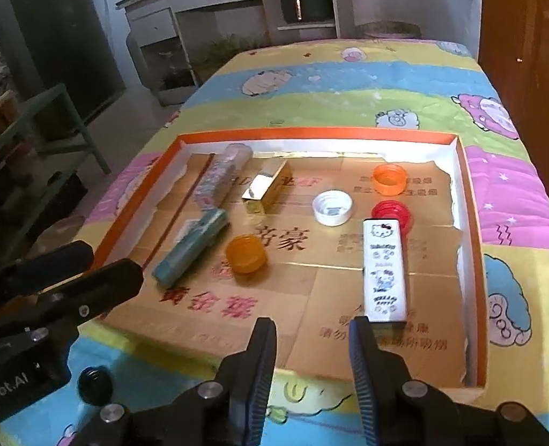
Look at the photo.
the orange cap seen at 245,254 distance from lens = 25 cm
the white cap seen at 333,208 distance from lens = 26 cm
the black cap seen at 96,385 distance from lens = 20 cm
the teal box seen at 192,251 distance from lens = 26 cm
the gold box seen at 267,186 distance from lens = 28 cm
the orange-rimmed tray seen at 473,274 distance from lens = 18 cm
